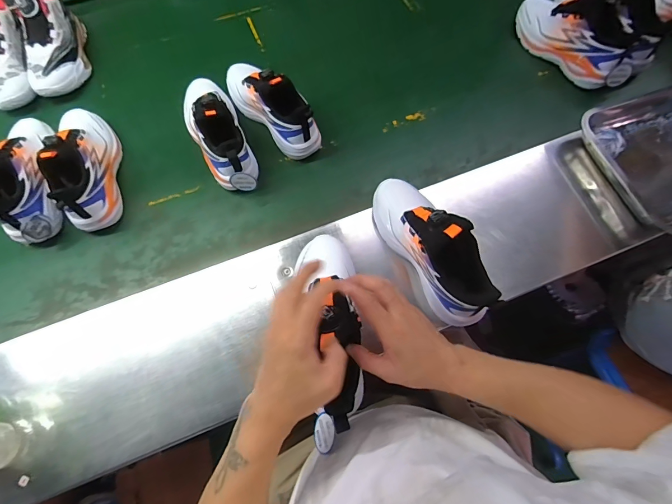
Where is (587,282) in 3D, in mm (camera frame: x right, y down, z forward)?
(725, 88, 1006)

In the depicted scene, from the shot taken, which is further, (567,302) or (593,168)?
(567,302)

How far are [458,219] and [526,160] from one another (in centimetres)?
30.5

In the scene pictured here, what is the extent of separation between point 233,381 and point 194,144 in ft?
1.526

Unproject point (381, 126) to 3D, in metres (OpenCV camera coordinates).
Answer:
(0.092, -0.255, 0.709)

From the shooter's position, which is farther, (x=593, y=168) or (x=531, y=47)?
(x=531, y=47)

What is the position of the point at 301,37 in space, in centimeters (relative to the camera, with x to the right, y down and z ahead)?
(-7.9, -49.3, 80.2)

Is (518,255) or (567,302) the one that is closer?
(518,255)

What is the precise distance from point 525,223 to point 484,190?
0.295 feet

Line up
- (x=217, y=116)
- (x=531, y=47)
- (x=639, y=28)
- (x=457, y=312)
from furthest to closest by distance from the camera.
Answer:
1. (x=531, y=47)
2. (x=639, y=28)
3. (x=217, y=116)
4. (x=457, y=312)

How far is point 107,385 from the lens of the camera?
0.516 m

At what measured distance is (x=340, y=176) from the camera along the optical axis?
2.219 feet

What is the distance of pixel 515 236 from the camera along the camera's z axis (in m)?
0.592

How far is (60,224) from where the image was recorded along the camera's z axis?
628mm

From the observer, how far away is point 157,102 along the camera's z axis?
75.7 centimetres

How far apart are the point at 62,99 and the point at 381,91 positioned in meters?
0.686

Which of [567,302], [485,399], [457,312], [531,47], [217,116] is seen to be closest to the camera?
[485,399]

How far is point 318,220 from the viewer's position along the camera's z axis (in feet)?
2.084

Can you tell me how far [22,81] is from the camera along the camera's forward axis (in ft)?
2.313

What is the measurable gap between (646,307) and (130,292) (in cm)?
91.0

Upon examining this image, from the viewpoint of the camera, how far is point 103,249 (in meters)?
0.627

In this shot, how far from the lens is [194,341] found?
0.528m

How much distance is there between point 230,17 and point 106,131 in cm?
41.4
